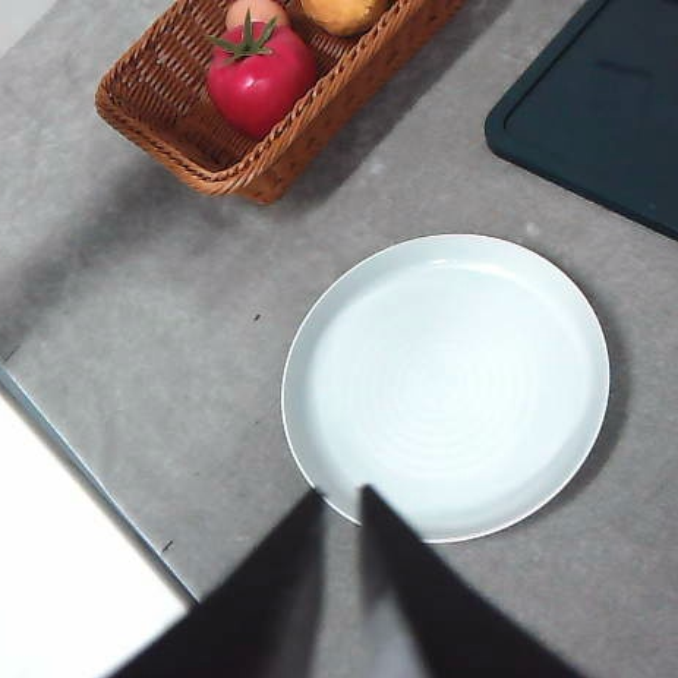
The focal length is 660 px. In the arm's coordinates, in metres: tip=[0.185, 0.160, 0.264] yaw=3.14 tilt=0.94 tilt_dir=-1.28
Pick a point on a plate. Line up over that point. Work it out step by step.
Plate: pixel (445, 382)
Going straight down, the gripper lands at: (522, 641)
Error right in the picture ~ -0.024 m
Error up in the picture ~ 0.136 m
Picture right, in the arm's axes = (cos(yaw), sin(yaw)) = (cos(3.14), sin(3.14)) = (-1.000, 0.002)
Picture up, in the arm's axes = (-sin(yaw), cos(yaw)) = (-0.002, -1.000)
Move = error right * picture right + error up * picture up = -0.024 * (-1.000, 0.002) + 0.136 * (-0.002, -1.000) = (0.024, -0.136) m
New position = tip + move = (0.185, 0.160) + (0.024, -0.136) = (0.209, 0.024) m
Length of the move = sqrt(0.024**2 + (-0.136)**2) = 0.138 m
Lined up before moving (within 0.02 m)? 0.138 >= 0.02, so no
